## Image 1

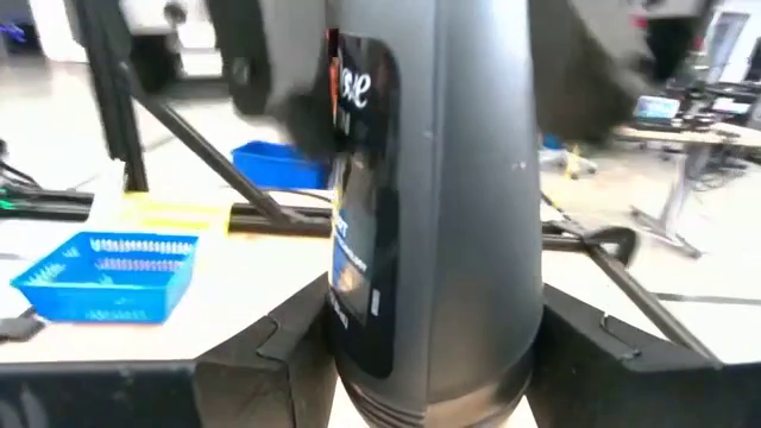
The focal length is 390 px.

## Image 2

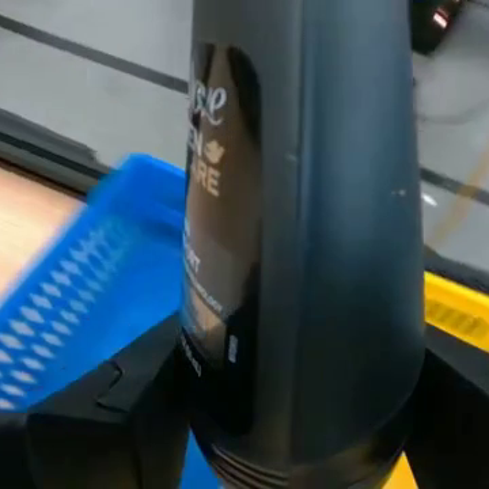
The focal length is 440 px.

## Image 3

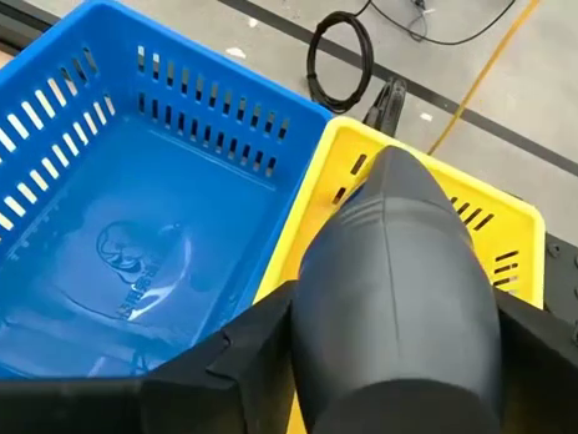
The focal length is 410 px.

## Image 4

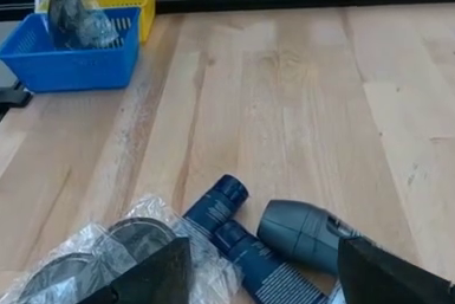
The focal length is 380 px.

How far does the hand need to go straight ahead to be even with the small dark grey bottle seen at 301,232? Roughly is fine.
137 mm
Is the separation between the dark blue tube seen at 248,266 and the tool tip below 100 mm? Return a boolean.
false
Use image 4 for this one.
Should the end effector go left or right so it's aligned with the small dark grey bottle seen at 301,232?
right
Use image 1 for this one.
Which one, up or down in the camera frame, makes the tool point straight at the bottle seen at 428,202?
up
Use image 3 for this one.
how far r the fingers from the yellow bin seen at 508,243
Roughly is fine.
116 mm
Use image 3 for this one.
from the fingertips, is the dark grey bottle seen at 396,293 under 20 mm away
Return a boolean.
false
